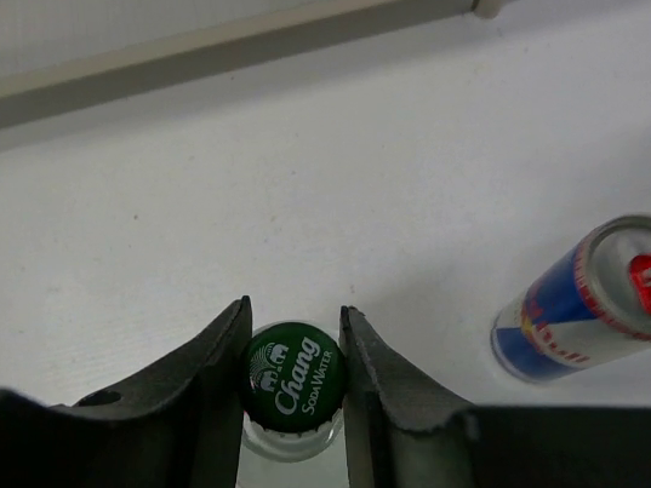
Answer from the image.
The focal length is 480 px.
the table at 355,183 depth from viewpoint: 36.1 cm
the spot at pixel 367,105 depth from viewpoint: 39.0 cm
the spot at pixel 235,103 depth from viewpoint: 39.5 cm
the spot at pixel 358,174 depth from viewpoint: 36.4 cm
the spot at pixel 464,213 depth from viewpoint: 34.8 cm
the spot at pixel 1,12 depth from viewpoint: 35.5 cm
